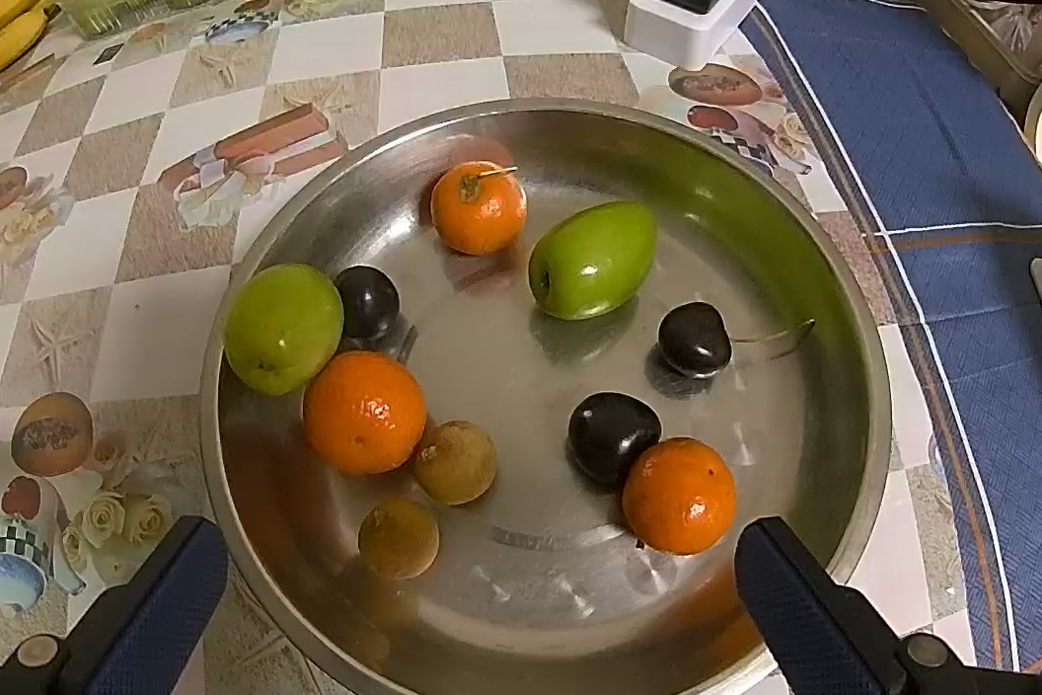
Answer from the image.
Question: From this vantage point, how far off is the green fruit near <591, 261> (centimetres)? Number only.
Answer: 20.3

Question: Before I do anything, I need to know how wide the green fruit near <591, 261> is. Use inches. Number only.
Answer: 2.0

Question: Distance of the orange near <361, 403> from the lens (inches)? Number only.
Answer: 7.2

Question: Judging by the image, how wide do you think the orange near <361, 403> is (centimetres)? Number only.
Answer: 3.9

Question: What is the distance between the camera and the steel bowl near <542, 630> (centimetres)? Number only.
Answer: 18.2

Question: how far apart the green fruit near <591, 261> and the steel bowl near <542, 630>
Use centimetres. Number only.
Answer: 12.5

